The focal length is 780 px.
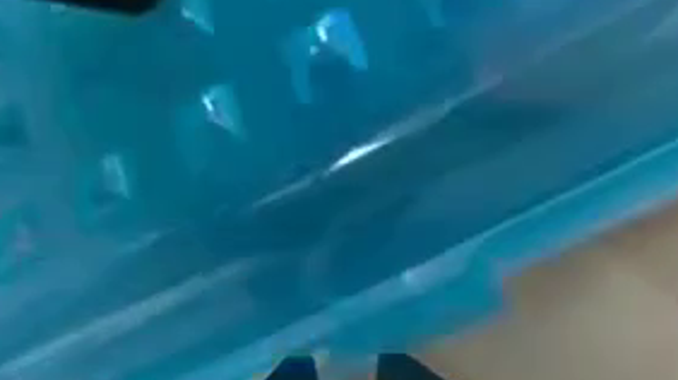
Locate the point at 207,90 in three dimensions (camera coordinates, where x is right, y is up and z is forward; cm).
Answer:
(-1.8, 1.3, 10.8)

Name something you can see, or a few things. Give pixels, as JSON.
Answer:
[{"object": "halves", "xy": [352, 330]}]

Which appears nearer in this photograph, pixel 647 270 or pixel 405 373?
pixel 405 373

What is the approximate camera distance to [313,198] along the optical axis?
107 millimetres

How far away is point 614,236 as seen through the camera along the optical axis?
5.38 inches

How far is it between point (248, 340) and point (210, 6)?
0.047 metres

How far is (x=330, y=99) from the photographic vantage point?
106 millimetres

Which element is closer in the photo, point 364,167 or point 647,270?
point 364,167

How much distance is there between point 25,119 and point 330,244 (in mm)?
51

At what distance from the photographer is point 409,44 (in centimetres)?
10.4

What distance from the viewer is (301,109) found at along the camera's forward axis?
0.352 ft

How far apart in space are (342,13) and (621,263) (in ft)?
0.215

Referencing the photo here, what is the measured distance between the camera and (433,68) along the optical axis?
104mm

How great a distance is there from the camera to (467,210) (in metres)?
0.104

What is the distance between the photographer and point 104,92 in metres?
0.113

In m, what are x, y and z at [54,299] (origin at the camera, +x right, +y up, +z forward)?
(-0.043, -0.016, 0.114)
